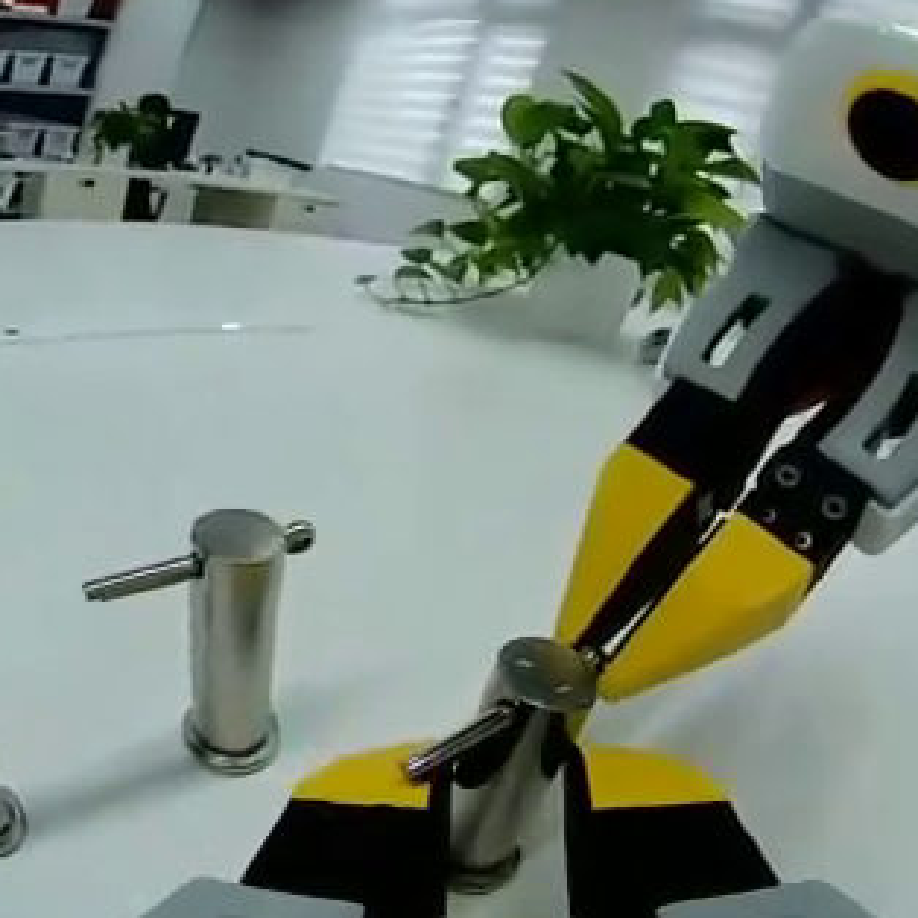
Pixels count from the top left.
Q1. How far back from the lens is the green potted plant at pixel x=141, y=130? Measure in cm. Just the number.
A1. 246.6

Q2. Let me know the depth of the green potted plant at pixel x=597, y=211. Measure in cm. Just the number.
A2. 69.3

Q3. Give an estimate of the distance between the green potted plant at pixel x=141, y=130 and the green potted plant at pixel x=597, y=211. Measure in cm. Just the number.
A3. 303.6

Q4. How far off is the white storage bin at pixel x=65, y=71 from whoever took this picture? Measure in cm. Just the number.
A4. 312.5

